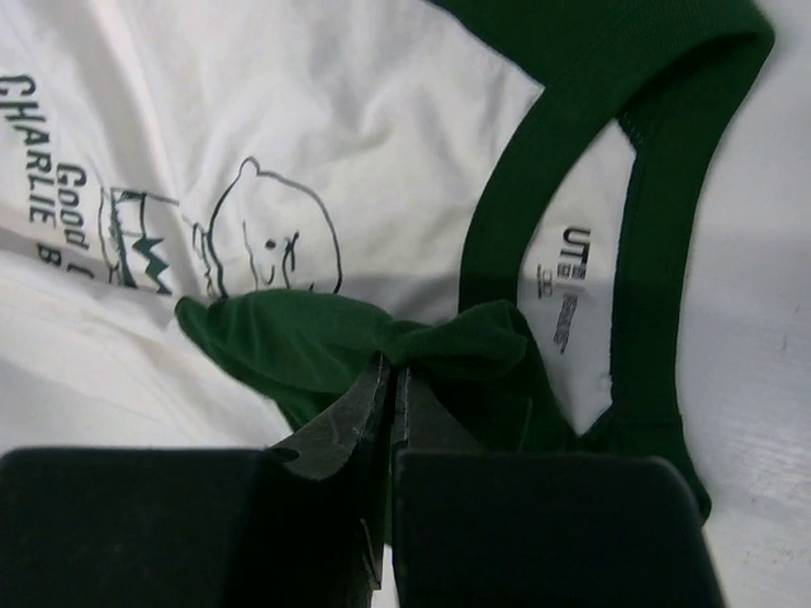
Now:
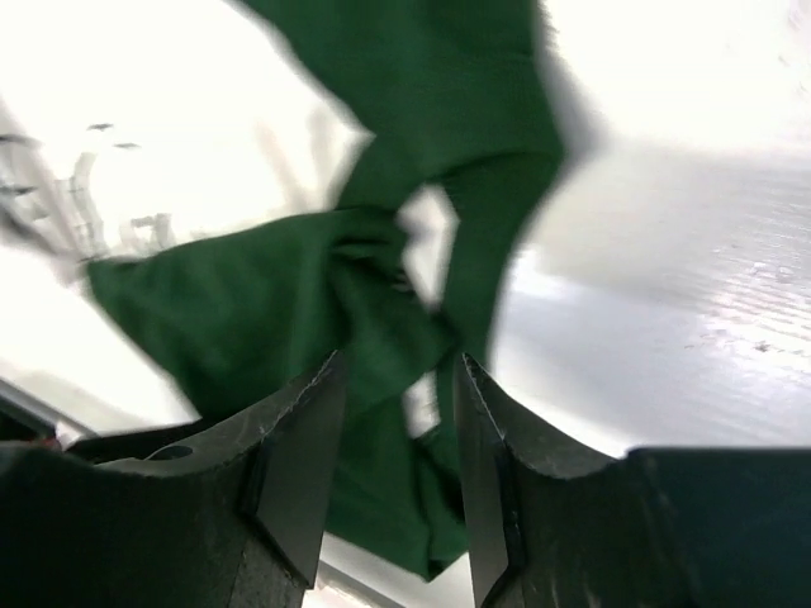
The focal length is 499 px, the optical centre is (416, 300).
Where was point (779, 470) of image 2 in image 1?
on the gripper
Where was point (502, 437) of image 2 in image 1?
on the gripper
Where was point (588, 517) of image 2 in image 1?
on the gripper
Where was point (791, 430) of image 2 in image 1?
out of view
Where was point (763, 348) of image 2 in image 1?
out of view
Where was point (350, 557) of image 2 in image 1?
out of view
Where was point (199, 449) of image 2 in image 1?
on the gripper
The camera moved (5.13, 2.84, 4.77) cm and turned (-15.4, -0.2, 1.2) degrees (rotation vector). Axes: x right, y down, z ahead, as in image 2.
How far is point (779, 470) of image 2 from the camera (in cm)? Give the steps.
In image 1: it moves with the camera, so can't triangulate
Depth: about 3.3 cm
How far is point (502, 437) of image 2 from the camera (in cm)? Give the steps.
In image 1: it moves with the camera, so can't triangulate
Depth: about 8.3 cm
